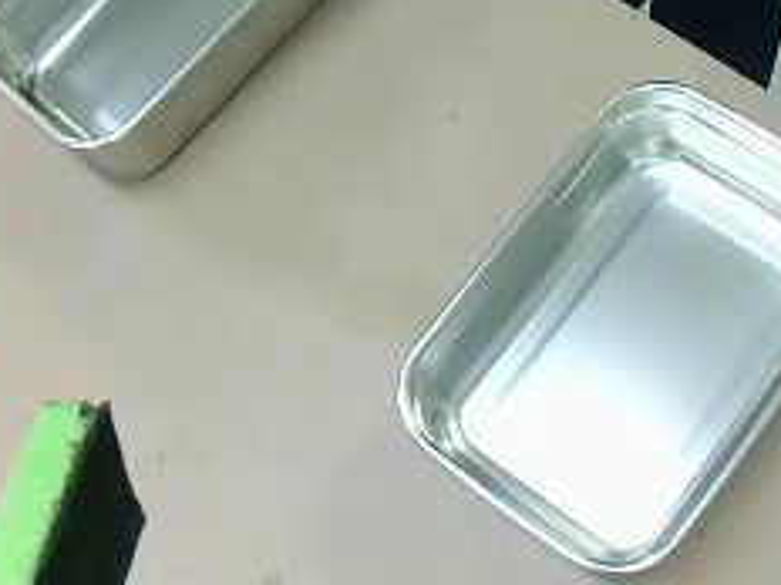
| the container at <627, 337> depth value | 504mm |
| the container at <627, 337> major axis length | 184mm |
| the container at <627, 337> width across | 129mm |
